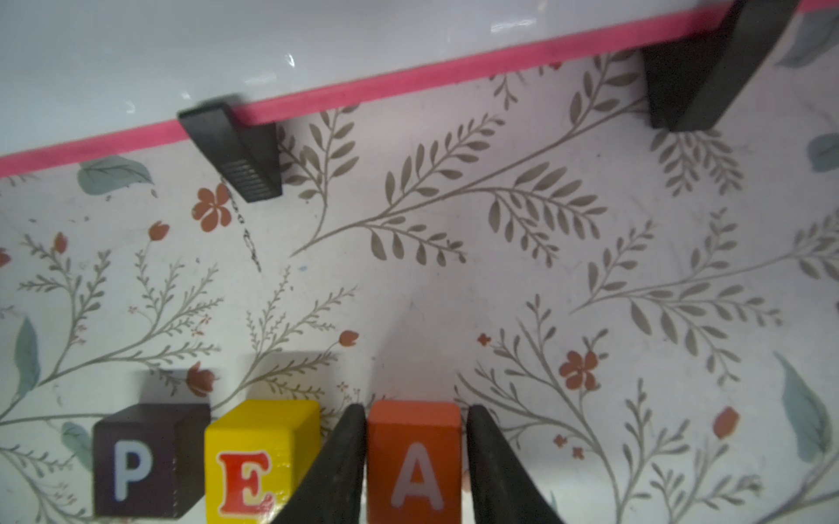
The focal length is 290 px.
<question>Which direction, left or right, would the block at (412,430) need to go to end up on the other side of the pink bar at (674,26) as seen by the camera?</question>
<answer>right</answer>
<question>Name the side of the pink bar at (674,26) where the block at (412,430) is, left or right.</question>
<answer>left</answer>
